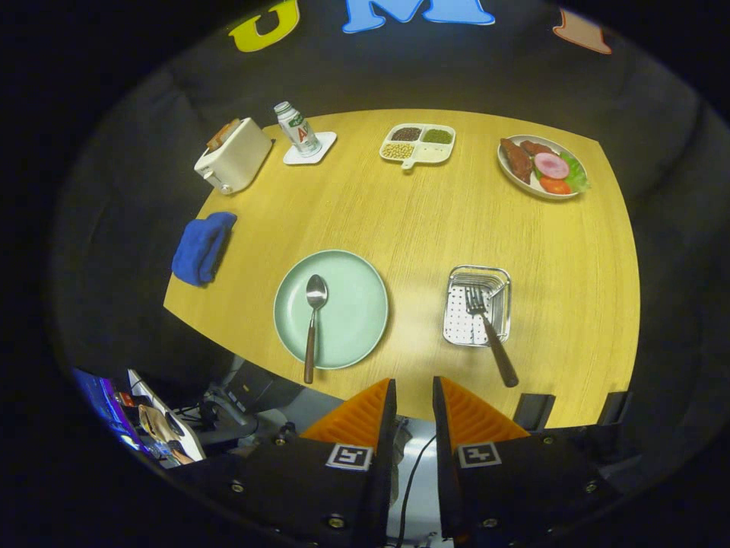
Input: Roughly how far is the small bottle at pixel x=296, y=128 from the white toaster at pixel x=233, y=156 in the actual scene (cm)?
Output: 20.8 centimeters.
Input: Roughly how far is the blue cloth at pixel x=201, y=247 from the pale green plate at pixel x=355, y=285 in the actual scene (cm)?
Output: 40.6 centimeters.
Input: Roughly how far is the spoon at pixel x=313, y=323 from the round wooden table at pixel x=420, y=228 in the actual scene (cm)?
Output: 26.2 centimeters.
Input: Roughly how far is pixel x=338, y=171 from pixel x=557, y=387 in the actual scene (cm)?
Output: 67.0 centimeters.
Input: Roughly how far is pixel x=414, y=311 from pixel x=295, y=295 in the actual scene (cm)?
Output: 21.8 centimeters.
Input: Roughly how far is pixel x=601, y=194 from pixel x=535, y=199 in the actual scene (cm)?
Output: 19.0 centimeters.
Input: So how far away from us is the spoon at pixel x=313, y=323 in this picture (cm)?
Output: 39.7 centimeters.
